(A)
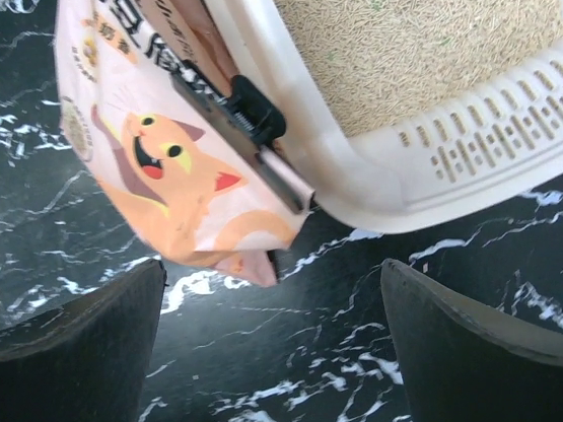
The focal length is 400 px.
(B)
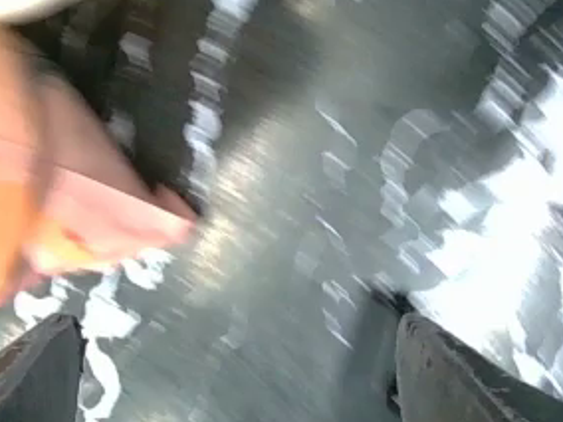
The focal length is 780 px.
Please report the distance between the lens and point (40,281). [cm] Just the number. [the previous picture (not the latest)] 38.5
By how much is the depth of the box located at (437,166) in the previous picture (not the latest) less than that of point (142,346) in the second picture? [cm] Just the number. 8.3
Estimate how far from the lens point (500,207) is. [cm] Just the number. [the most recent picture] 25.9
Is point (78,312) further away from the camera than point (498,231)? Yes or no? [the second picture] Yes.
